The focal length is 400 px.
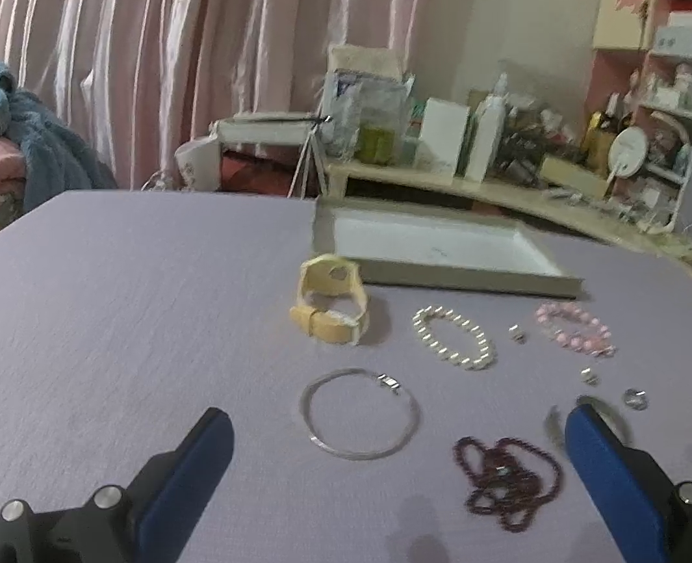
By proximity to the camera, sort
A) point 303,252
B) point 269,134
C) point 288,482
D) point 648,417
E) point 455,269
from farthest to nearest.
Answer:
point 269,134, point 303,252, point 455,269, point 648,417, point 288,482

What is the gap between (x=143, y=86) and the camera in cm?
100.2

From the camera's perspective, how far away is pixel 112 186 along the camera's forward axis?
1120mm

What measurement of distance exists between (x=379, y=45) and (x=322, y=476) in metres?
1.245

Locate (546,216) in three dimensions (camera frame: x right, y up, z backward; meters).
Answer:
(0.470, 0.159, -0.852)

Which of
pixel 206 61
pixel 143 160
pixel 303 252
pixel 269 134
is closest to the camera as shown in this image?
pixel 303 252

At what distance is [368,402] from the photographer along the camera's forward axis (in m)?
0.243

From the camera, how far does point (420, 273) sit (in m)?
0.374

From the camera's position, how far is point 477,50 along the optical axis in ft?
3.655

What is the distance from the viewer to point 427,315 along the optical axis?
339 mm

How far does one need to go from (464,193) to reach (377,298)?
2.061 feet

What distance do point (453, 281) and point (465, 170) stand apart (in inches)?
28.27

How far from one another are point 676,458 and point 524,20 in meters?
1.398

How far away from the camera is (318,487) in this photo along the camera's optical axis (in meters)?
0.184

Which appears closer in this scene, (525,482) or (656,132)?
(525,482)

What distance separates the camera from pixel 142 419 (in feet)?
0.675

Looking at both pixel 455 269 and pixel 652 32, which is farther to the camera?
pixel 652 32

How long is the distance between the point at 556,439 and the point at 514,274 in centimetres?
19.9

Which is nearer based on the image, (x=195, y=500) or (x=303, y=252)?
(x=195, y=500)

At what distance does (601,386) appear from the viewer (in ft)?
0.882

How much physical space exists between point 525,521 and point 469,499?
0.033m

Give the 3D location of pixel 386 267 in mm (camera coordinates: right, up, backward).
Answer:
(37, 13, -369)

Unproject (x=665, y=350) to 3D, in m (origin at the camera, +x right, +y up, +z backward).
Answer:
(0.342, -0.072, -0.324)
